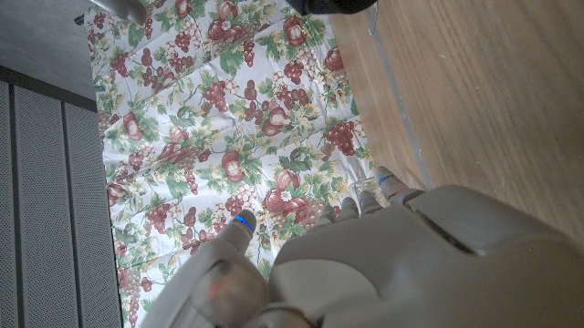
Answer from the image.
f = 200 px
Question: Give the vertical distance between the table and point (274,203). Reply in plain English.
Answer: It's 276 mm up.

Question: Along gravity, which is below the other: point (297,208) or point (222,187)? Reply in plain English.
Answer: Point (297,208) is lower.

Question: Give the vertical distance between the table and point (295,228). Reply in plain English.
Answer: Its height is 235 mm.

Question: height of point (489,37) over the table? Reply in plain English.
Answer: It's 0 mm up.

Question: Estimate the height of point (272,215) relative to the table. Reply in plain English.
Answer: It's 291 mm up.

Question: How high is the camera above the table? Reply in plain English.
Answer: The camera is at 107 mm.

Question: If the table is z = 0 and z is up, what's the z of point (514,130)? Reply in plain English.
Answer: Its height is 0 mm.

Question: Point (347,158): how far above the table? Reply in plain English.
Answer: It's 57 mm up.

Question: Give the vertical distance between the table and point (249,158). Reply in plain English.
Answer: It's 309 mm up.

